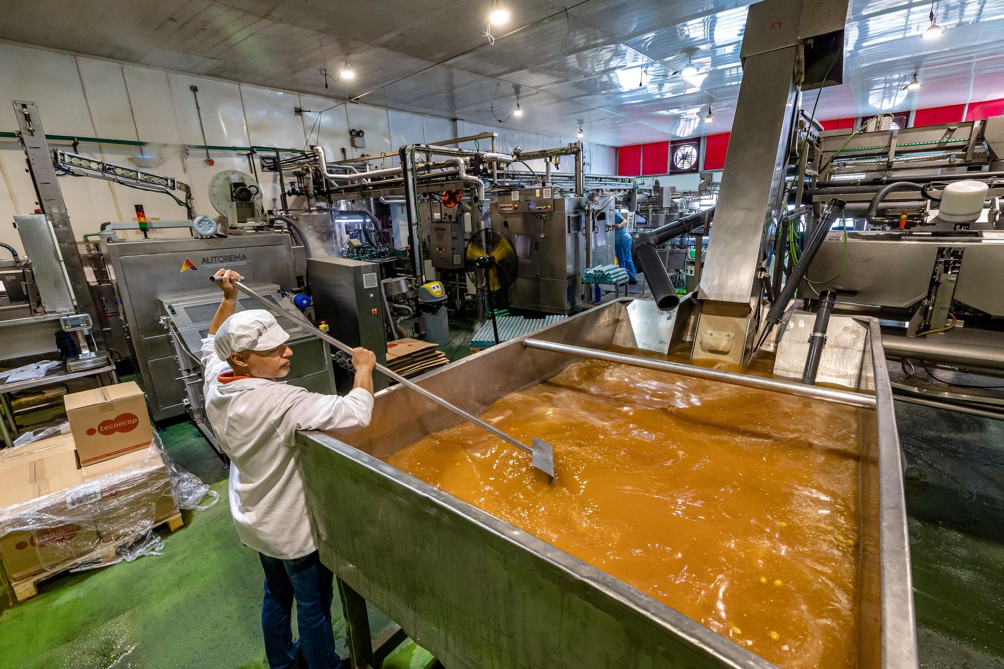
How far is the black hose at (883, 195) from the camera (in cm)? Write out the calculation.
Edges: (868, 222), (913, 182)
Real span ≈ 37.4 cm
Span in pixels = sqrt((913 - 868)^2 + (222 - 182)^2) = 60 px
Focal length ≈ 430 px
Distance from the camera = focal length * real span / span in pixels = 430 * 37.4 / 60 = 268.0 cm
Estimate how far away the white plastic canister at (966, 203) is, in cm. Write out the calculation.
Edges: (940, 201), (985, 201)
Real span ≈ 23.6 cm
Span in pixels = 985 - 940 = 45 px
Distance from the camera = focal length * real span / span in pixels = 430 * 23.6 / 45 = 225.5 cm
